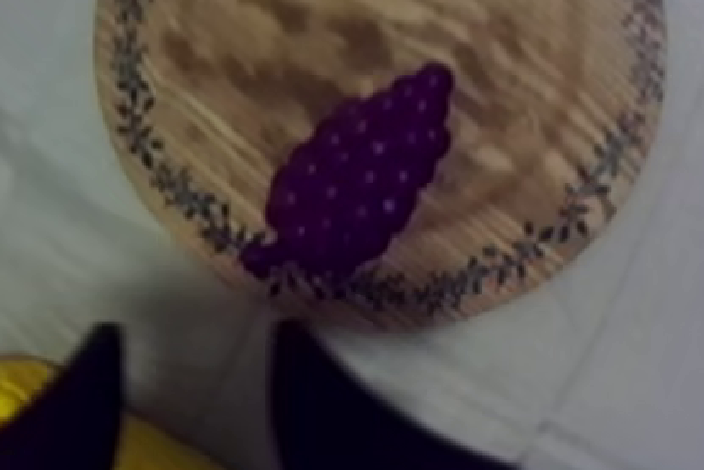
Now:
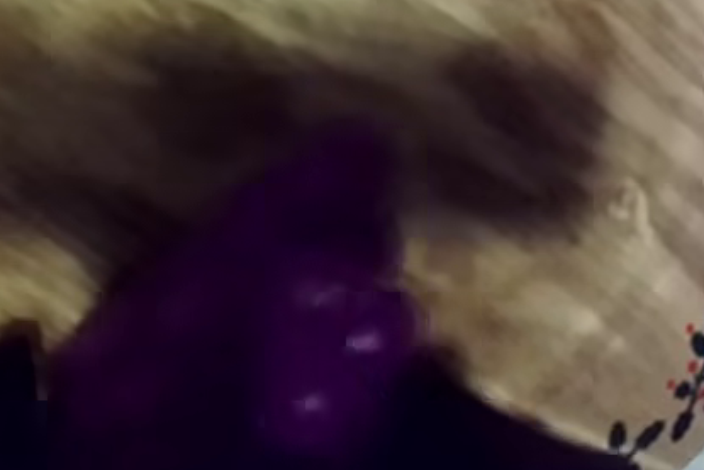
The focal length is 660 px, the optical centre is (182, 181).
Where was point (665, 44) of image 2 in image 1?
[546, 55]
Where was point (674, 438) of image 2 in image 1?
[563, 250]
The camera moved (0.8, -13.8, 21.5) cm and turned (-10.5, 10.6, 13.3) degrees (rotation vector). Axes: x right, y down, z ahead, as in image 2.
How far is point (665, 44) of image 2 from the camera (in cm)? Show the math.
Match in image 1: (546, 55)
Lens distortion: too large to triangulate
Depth by eye ≈ 11.4 cm
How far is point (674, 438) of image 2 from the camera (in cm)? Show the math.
Match in image 1: (563, 250)
Lens distortion: too large to triangulate
Depth by eye ≈ 13.6 cm
